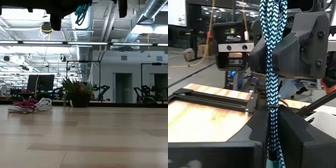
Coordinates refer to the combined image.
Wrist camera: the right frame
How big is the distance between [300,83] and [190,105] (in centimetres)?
208.5

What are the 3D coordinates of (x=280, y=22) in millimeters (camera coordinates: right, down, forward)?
(17, -37, 90)

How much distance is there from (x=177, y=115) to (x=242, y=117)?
0.230 meters

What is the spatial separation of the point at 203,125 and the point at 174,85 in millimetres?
2528

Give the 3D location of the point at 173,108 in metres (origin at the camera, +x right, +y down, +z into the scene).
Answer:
(-0.296, 0.091, 0.581)

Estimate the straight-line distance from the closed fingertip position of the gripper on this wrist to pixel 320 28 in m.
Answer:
0.079

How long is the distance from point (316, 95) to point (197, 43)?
346.1 cm

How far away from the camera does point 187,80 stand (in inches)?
118.81

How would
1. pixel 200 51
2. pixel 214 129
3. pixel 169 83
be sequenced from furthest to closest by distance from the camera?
1. pixel 200 51
2. pixel 169 83
3. pixel 214 129

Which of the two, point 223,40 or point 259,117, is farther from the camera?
point 223,40

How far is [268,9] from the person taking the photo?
0.085 metres

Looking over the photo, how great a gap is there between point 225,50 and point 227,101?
1.600 ft

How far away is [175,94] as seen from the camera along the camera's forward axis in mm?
647

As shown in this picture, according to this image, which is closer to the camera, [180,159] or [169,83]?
[180,159]

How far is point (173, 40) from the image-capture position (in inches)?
193.44

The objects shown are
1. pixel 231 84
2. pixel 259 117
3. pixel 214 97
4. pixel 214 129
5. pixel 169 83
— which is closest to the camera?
pixel 259 117

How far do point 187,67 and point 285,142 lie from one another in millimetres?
4120

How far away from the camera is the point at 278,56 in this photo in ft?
0.286

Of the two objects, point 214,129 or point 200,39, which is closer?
point 214,129

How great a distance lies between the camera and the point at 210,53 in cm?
464.4

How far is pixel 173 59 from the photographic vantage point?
14.222 feet

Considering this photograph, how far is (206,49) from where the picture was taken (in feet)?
14.564

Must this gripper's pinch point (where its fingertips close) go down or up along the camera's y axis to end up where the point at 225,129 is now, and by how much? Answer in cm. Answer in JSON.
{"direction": "down", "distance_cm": 12.9}

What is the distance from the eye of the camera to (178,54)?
15.887ft

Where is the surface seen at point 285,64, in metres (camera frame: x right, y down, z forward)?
(0.021, -0.012, 0.094)

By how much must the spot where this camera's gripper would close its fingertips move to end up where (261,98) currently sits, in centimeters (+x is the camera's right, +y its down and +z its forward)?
(2.3, 3.8, 48.3)

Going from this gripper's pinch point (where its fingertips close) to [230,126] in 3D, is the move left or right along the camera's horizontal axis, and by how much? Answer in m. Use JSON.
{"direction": "left", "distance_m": 0.087}
